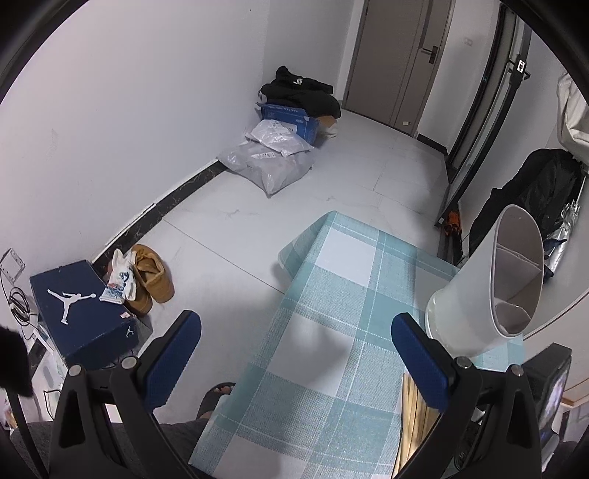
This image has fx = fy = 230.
**Question:** Between point column 336, row 218 and point column 389, row 221, which is further from where the shot was taken? Tell me briefly.
**Answer:** Probably point column 389, row 221.

**Question:** At what distance from the camera does point column 244, row 66 appear? No need to be exact. Answer in a sentence.
**Answer:** The camera is 31 inches from point column 244, row 66.

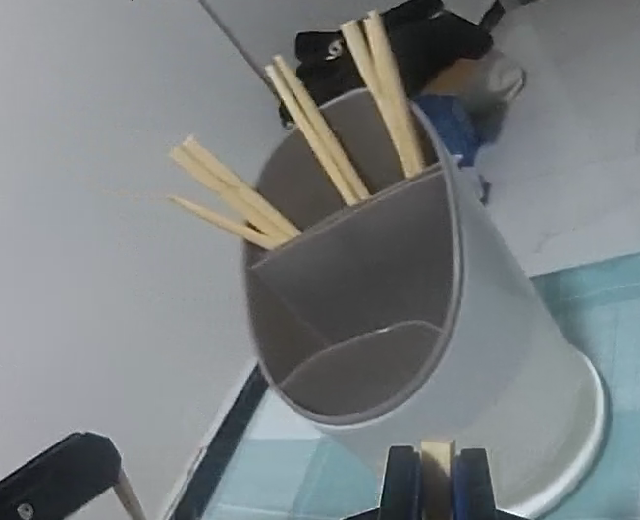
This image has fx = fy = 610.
**Question:** Between point column 253, row 134 and point column 566, row 211, which is further from where the shot was taken? Tell me briefly.
**Answer:** Probably point column 253, row 134.

**Question:** At what distance from the camera does point column 190, row 34 appear? No need to be exact. Answer in a sentence.
**Answer:** The camera is 52 inches from point column 190, row 34.

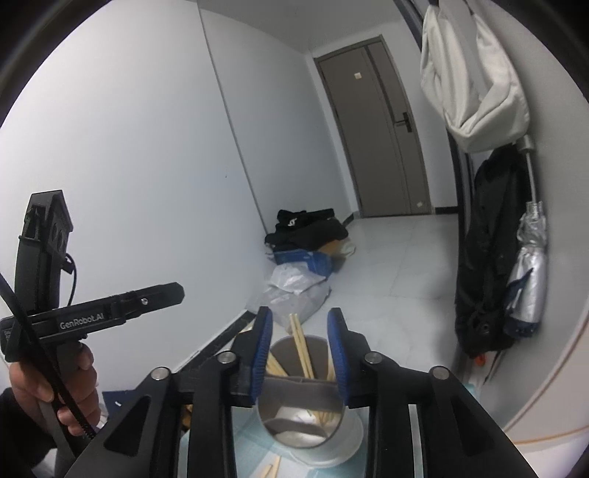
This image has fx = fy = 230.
**Question:** Between point column 459, row 253 and point column 138, row 394, which is further from where the shot was taken? Tell me briefly.
**Answer:** Probably point column 459, row 253.

**Question:** At what distance from the camera does point column 143, row 199 appear? No need to be exact. Answer in a sentence.
**Answer:** The camera is 33 inches from point column 143, row 199.

